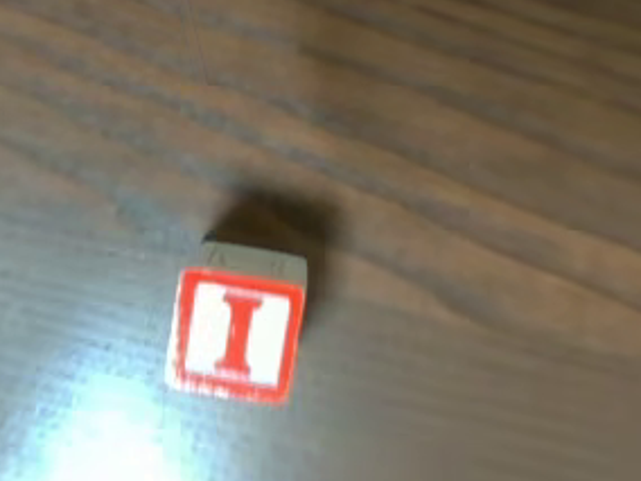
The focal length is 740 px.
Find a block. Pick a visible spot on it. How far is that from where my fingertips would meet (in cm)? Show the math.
Where the fingertips would meet: pixel (316, 469), depth ≈ 9.5 cm
Block: pixel (242, 292), depth ≈ 17.3 cm
Forward = object depth − fingertip depth = 17.3 − 9.5 = 7.8 cm
Right of the fingertips ≈ -1.8 cm
Down from the fingertips ≈ -1.3 cm
Straight-line distance = √(forward² + right² + down²) = √(7.8² + (-1.8)² + (-1.3)²) = 8.1 cm
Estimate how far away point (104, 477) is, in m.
0.21
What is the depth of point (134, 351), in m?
0.21
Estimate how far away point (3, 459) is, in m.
0.21
